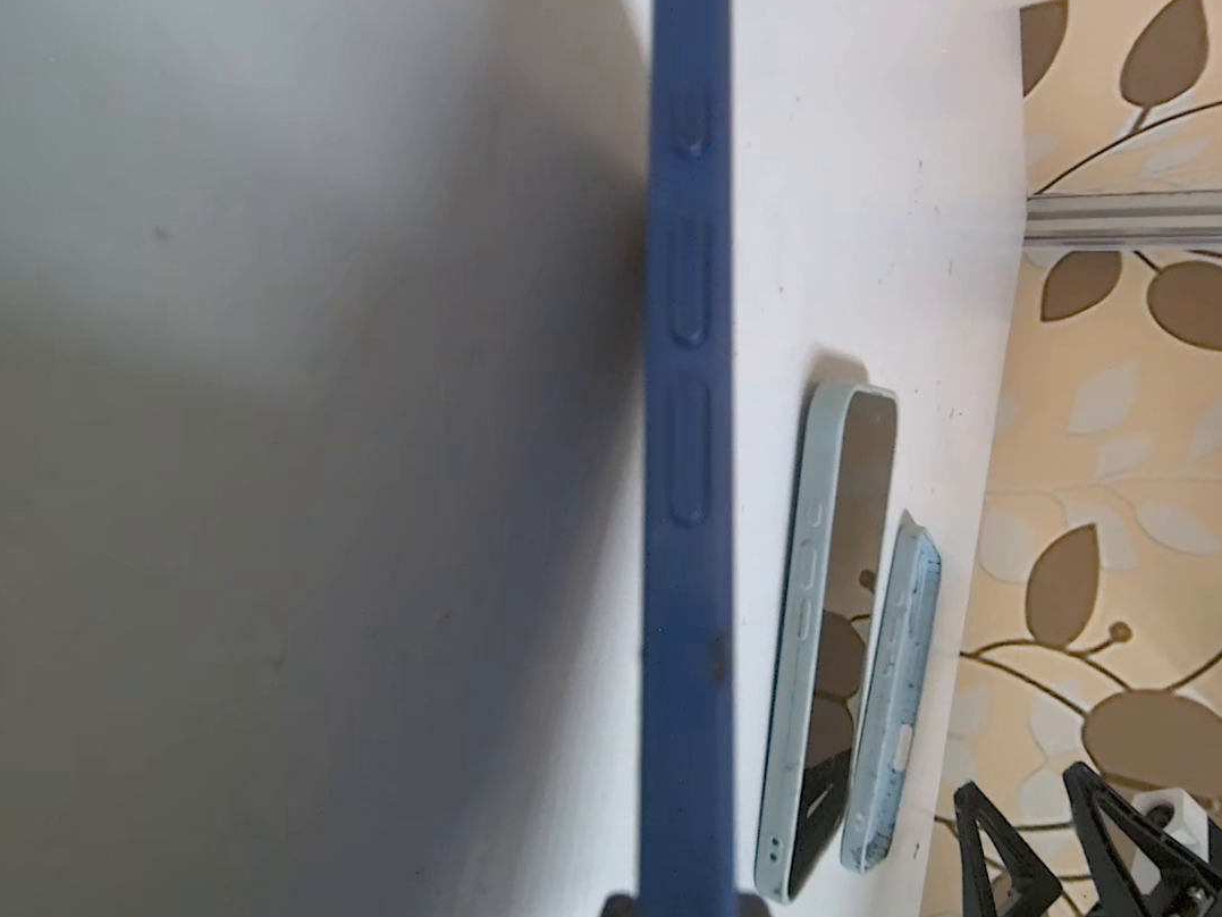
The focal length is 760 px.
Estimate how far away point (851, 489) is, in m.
0.22
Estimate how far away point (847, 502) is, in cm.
22.2
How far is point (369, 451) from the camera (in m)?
0.08
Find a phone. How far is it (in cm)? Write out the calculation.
Location: (850, 434)
Opposite edges: (793, 897), (857, 382)
Apparent size = sqrt((857 - 793)**2 + (897 - 382)**2) = 519 px
Physical size ~ 14.5 cm
Depth = focal length * physical size / apparent size = 760 * 14.5 / 519 = 21.2 cm
